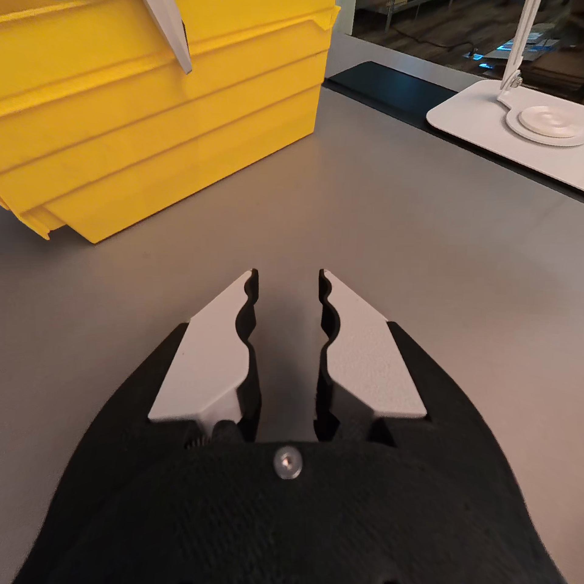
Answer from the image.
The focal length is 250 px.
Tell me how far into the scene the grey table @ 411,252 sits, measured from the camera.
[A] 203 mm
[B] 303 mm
A
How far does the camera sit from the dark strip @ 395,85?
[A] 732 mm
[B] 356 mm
B
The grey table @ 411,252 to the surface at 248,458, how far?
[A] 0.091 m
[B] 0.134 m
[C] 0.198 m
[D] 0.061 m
C
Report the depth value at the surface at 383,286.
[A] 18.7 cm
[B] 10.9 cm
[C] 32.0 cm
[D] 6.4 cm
A
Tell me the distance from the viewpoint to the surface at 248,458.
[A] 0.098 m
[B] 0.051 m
B
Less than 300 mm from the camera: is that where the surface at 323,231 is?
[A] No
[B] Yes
B
